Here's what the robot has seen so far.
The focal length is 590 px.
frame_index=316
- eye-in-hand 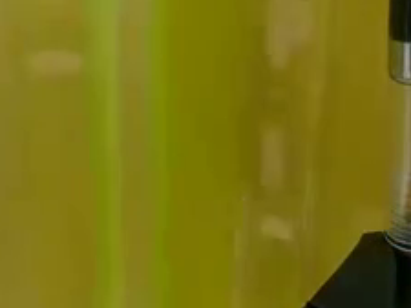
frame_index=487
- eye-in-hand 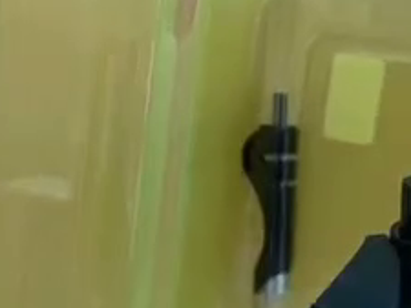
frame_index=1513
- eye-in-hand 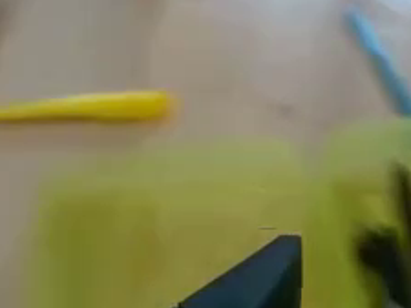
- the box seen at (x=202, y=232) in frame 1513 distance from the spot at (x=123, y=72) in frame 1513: 13 centimeters
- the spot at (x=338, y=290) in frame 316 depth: 8 centimeters
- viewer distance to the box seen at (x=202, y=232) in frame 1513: 33 centimeters
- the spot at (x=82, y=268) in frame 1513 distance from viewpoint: 32 centimeters
